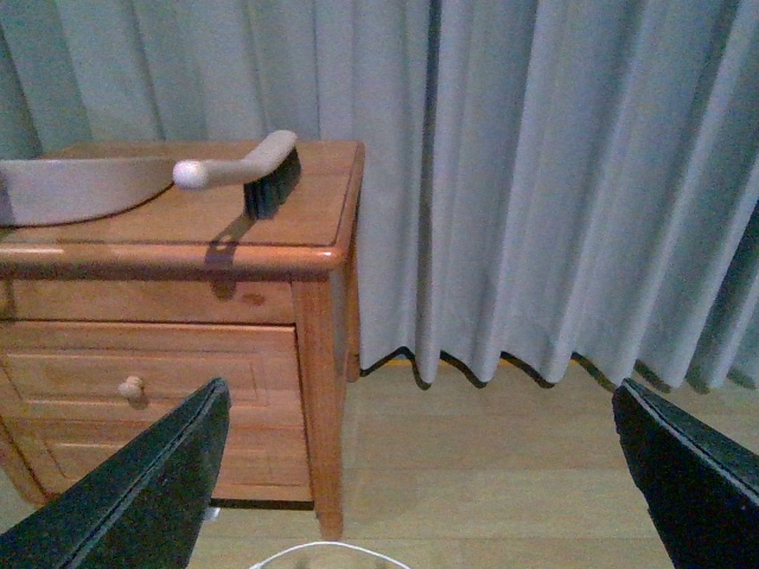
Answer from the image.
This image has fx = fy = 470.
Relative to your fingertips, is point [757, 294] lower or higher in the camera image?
Higher
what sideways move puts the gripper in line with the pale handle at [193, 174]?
Left by 14.7 centimetres
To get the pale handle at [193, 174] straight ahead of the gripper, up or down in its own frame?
Down
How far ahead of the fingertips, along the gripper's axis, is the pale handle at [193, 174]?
27.1 centimetres
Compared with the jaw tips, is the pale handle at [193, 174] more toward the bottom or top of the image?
Top
